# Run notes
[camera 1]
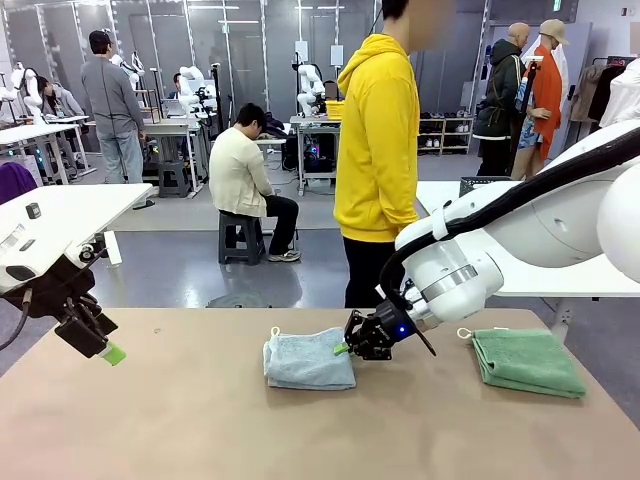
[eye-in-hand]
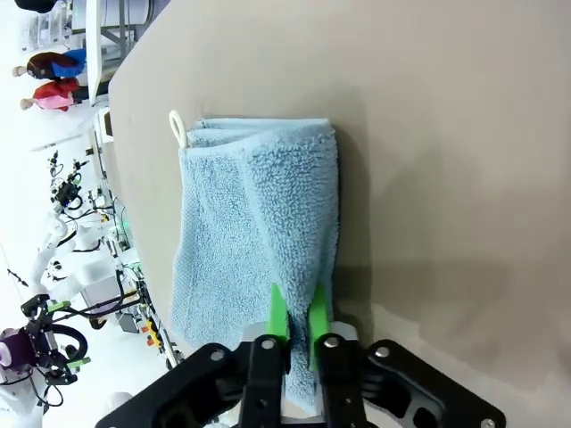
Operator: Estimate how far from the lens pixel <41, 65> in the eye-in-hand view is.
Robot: roughly 2844 millimeters
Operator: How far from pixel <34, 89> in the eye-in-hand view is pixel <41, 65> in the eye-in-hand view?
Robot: roughly 847 millimeters
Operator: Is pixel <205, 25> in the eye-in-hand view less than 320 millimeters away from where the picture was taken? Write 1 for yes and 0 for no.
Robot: 1
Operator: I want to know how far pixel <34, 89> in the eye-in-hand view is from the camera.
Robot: roughly 3401 millimeters
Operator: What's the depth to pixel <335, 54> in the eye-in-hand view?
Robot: roughly 126 millimeters
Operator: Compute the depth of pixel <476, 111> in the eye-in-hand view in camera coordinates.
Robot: roughly 87 millimeters
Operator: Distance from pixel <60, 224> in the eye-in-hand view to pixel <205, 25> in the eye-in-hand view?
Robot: roughly 1750 millimeters
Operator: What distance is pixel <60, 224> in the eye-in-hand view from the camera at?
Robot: roughly 1477 millimeters
